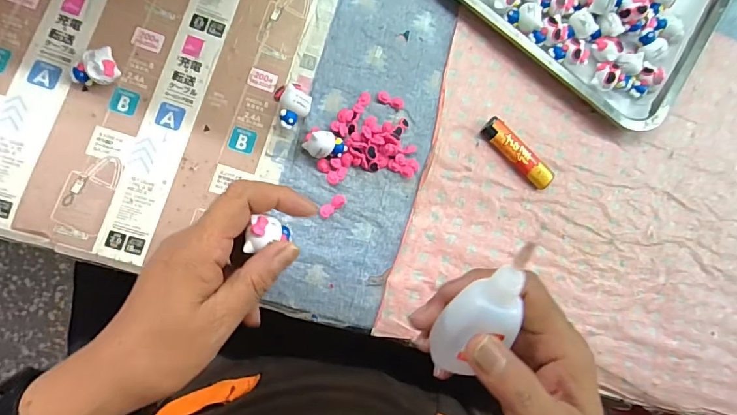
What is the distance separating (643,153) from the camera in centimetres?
42.3

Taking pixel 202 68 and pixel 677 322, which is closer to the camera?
pixel 202 68

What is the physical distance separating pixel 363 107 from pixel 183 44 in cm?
16.0

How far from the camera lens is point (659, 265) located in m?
0.414

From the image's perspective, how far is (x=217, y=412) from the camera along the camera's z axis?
1.185 feet

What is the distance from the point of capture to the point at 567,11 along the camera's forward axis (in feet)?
1.332

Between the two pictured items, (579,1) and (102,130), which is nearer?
(102,130)

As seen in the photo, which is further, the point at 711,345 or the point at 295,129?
the point at 711,345

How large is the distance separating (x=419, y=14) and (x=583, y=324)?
0.326 m

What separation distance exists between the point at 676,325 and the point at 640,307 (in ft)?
0.122

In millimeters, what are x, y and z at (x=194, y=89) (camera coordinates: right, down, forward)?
(-145, -99, 353)

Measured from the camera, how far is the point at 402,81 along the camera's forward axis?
386 millimetres

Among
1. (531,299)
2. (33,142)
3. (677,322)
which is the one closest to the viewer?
(531,299)

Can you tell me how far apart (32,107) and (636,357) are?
1.840ft

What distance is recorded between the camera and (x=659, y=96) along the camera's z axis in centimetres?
41.6

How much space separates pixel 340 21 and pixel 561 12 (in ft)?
0.698

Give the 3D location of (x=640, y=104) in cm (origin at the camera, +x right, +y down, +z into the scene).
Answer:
(27.0, -10.2, 42.0)

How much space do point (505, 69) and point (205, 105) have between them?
10.91 inches

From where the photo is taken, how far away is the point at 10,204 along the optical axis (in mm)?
318

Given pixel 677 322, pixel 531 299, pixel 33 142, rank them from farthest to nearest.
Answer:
pixel 677 322 → pixel 33 142 → pixel 531 299

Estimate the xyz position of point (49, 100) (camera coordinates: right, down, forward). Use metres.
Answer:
(-0.250, -0.084, 0.331)

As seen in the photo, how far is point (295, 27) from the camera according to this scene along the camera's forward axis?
0.375 metres

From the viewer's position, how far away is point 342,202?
0.357 m
